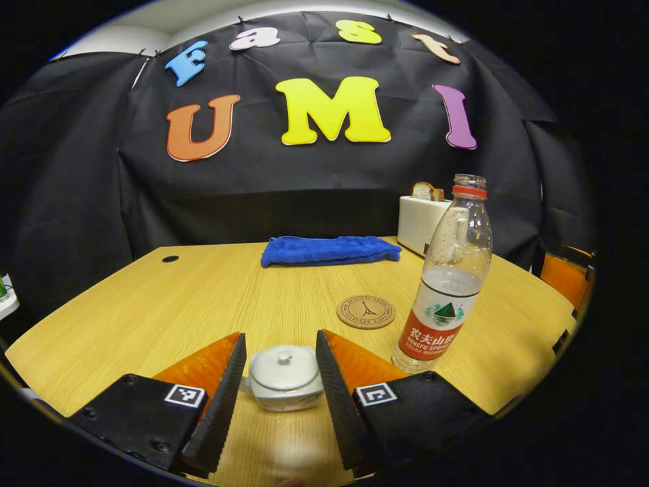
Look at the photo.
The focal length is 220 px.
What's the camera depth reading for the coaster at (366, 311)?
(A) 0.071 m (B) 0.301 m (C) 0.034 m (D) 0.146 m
(B)
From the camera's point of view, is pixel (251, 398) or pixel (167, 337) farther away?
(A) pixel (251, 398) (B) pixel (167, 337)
(B)
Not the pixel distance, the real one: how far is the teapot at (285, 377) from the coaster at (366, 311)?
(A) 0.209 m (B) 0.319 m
(A)
